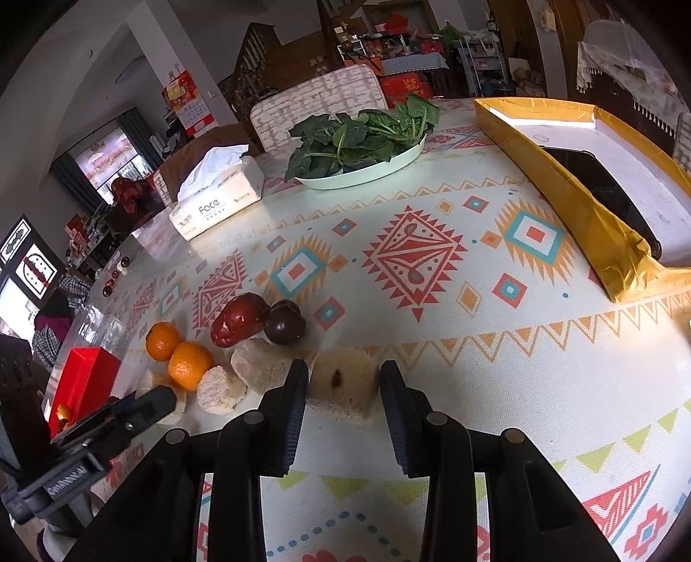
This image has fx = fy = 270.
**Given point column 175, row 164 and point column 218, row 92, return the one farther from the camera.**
point column 218, row 92

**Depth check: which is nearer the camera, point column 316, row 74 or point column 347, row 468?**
point column 347, row 468

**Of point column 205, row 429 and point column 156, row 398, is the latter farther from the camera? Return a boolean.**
False

